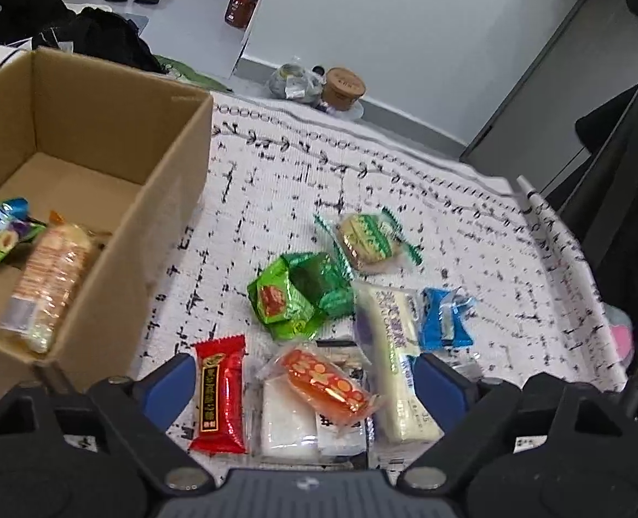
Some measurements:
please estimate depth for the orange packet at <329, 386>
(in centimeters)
20.2 cm
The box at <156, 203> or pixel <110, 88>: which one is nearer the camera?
The box at <156, 203>
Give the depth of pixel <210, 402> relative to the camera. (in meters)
0.203 m
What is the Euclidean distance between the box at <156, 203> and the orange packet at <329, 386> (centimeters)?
12.6 cm
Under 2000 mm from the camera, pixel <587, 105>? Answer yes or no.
Yes
